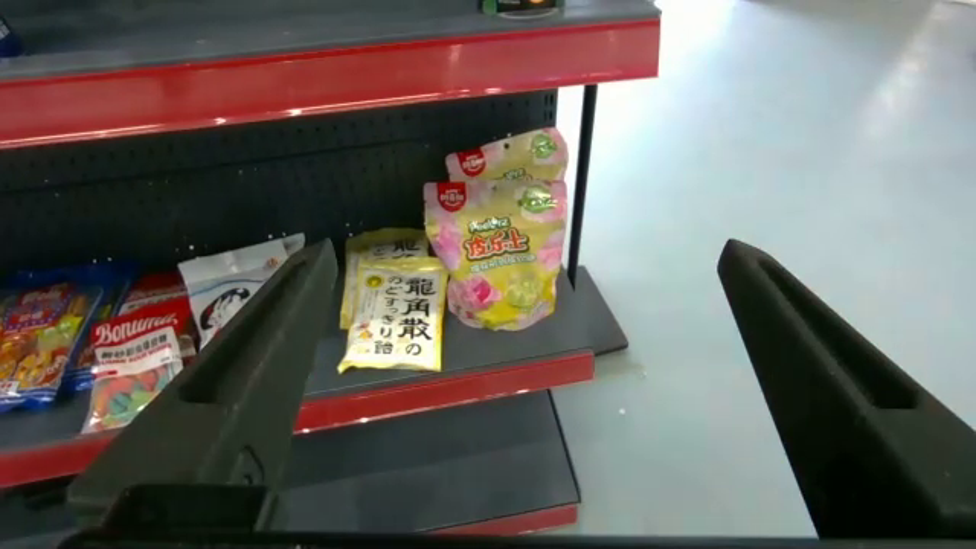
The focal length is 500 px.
Planning a pinch grasp: is the yellow bag at pixel [401, 284] narrower than the 24 cm finger gap? (yes/no)
Answer:
yes
Please tell me the depth of the yellow bag at pixel [401, 284] as seen from the camera. [cm] Round it. Number only.
Answer:
72
